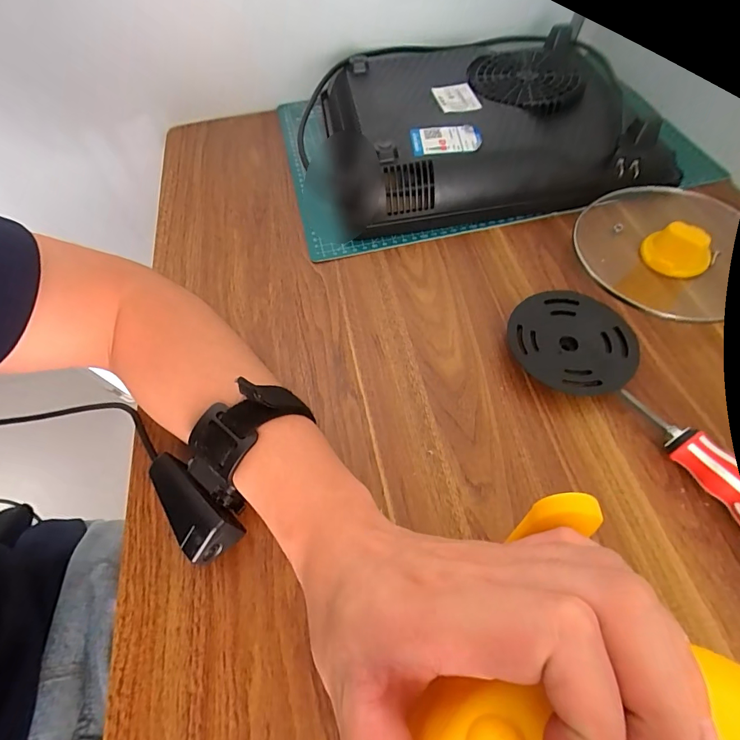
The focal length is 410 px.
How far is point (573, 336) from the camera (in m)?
0.31
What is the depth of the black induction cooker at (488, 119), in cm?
44.8
